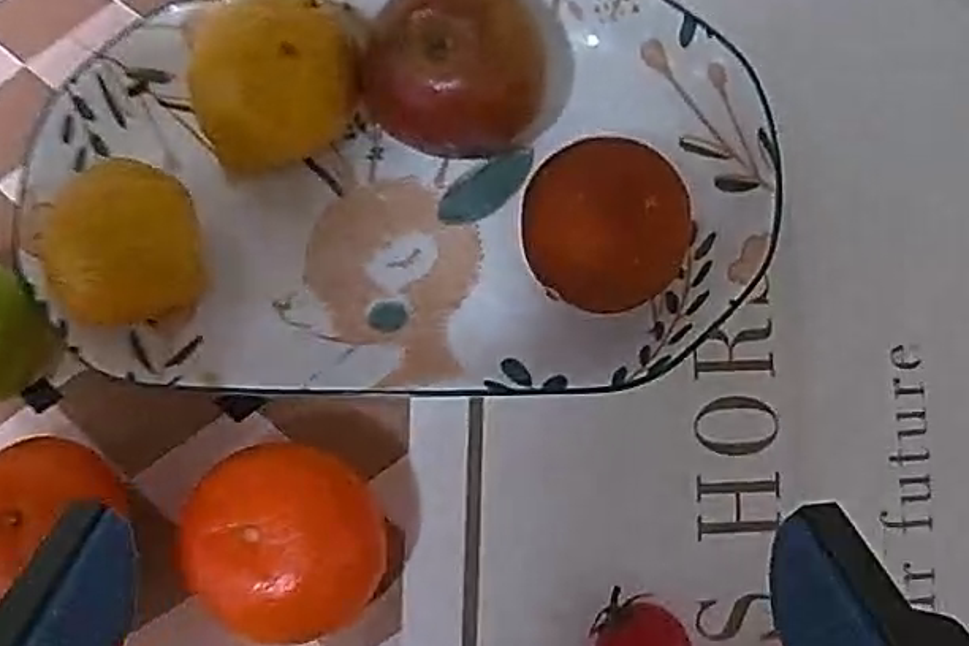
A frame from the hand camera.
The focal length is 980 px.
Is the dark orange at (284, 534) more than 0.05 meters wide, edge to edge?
yes

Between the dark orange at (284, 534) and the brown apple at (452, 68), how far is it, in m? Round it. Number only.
0.15

